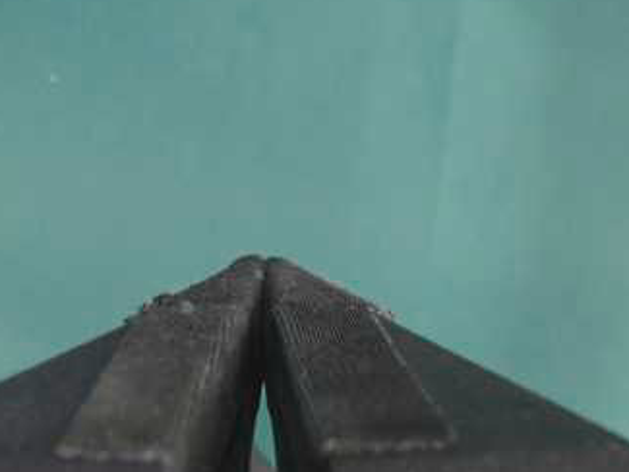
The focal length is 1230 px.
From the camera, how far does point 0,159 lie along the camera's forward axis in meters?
0.42

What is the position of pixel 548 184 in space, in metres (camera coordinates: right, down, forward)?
(0.084, -0.018, 0.447)

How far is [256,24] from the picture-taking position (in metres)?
0.42

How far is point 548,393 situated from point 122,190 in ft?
0.57

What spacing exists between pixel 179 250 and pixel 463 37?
0.12 metres

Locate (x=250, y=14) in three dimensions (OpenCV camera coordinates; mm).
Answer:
(-22, -76, 422)

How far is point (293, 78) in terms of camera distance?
0.43 metres

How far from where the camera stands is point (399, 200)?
0.44 meters

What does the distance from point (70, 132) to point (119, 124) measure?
1.7 centimetres

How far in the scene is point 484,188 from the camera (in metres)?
0.44

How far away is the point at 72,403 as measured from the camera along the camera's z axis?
0.09m

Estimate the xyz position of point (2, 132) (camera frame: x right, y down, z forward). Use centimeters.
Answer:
(-10.7, -3.6, 41.8)

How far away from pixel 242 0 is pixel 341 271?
10.2cm

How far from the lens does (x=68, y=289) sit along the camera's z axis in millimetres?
431

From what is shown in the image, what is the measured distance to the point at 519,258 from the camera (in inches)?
17.72

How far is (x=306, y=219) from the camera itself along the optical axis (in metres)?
0.44

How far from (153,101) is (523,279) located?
0.485 feet
